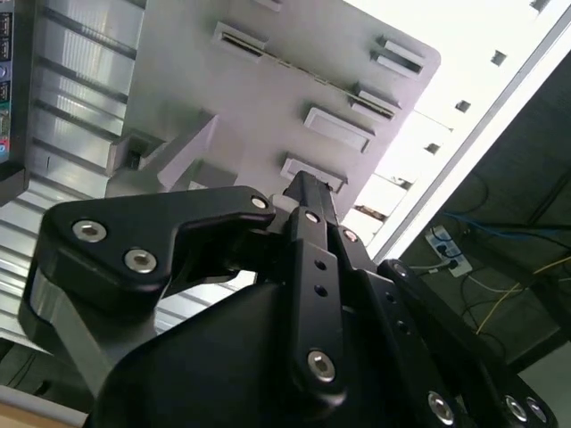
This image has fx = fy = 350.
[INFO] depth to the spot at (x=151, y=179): 8 in.
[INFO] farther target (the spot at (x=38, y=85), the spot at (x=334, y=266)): The spot at (x=38, y=85).
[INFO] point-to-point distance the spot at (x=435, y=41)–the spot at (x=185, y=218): 10 in.
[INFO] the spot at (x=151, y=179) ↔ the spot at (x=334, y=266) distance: 5 in.
